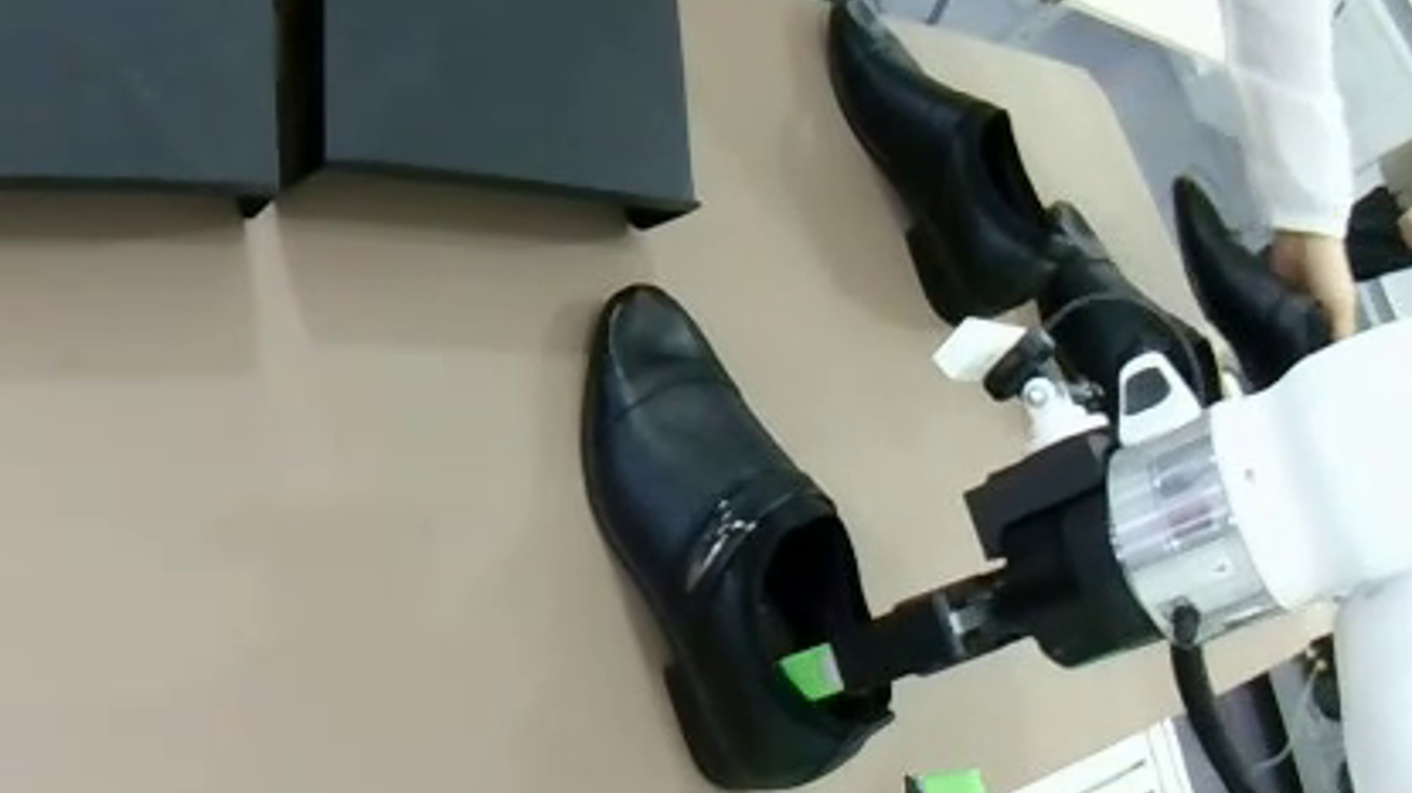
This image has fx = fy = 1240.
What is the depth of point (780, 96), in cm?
82.4
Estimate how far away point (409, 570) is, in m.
0.566
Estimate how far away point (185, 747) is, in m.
0.487
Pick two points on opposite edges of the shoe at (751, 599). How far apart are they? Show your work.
Real span: about 27.0 cm
Endpoints: (626, 290), (823, 775)
Span in the image = sqrt((823 - 626)^2 + (775 - 290)^2) = 523 px
